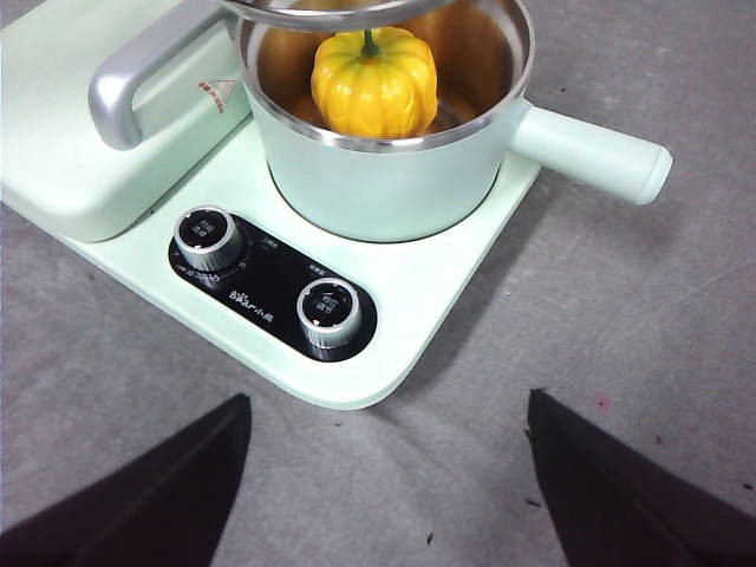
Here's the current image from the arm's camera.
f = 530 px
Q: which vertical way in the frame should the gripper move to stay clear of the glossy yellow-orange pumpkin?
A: down
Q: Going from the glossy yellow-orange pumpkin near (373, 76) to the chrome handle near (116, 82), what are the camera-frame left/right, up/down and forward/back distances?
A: left 137 millimeters / down 14 millimeters / back 28 millimeters
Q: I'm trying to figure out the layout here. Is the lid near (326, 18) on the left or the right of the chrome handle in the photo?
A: right
